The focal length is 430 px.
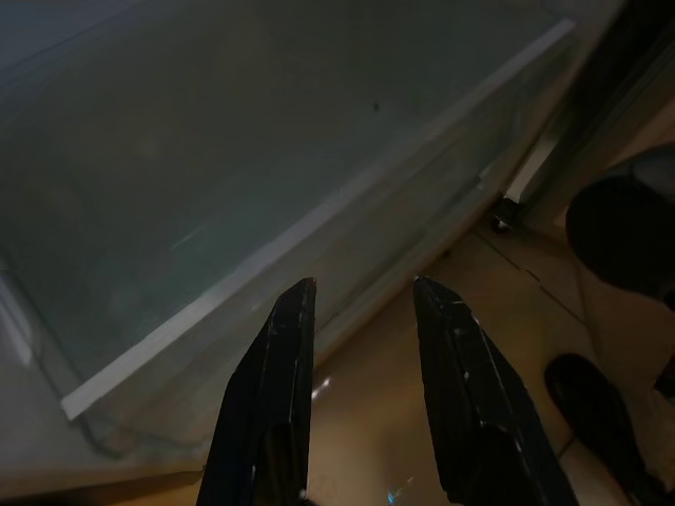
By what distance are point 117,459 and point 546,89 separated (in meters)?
0.413

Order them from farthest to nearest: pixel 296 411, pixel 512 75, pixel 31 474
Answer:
1. pixel 512 75
2. pixel 31 474
3. pixel 296 411

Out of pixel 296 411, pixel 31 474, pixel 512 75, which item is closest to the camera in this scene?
pixel 296 411

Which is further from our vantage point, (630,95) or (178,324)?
(630,95)

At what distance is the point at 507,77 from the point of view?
0.965 feet

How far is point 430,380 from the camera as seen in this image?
0.090m

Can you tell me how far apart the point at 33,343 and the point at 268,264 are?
14.4 centimetres

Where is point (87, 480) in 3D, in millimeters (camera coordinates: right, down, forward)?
(-138, 124, 231)

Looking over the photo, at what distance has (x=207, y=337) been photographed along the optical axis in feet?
0.751

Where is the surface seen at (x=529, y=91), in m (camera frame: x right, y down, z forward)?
(0.150, -0.128, 0.340)

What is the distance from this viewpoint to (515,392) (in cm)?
7.1

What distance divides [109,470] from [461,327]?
0.816 ft

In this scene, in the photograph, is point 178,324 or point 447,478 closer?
point 447,478

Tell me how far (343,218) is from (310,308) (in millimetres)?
160

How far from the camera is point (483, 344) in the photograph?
79mm

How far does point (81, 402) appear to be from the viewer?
0.631 ft

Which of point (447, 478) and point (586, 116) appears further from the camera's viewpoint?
point (586, 116)

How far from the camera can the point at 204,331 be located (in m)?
0.221

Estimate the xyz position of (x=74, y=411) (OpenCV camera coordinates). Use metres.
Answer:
(-0.119, 0.071, 0.191)

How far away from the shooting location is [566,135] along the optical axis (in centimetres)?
42.7

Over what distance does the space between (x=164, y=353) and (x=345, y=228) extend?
0.123 meters

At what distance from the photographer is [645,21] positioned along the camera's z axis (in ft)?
1.005
